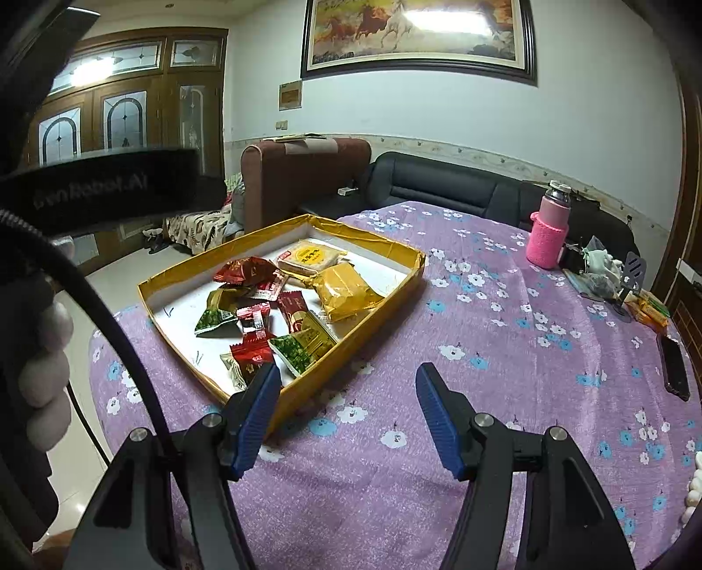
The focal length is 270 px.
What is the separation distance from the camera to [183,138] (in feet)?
7.170

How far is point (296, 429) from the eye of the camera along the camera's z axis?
7.04 inches

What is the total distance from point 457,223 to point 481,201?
875 mm

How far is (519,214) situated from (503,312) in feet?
3.994

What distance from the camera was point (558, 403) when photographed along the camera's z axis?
19.3 cm

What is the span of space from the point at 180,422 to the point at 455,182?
62.55 inches

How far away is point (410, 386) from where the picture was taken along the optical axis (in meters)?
0.222

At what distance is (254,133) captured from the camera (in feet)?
7.836

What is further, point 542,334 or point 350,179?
point 350,179

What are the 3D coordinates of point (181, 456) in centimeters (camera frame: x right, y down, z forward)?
(-4.9, 4.7, 5.8)

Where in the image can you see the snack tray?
(373, 298)

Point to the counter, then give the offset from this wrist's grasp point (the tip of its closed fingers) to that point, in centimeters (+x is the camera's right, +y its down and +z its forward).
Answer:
(504, 350), offset (17.3, 2.5, 13.1)

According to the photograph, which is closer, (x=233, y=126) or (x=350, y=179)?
(x=350, y=179)

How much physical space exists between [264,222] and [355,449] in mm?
1366

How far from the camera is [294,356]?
21.5 centimetres

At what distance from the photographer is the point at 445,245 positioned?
1.645 feet

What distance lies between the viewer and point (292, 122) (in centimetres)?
207.5

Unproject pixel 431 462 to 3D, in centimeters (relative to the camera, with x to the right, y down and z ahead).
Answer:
(5.9, 11.9, 15.9)

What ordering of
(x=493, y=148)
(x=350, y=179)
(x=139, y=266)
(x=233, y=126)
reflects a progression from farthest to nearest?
(x=233, y=126)
(x=139, y=266)
(x=350, y=179)
(x=493, y=148)
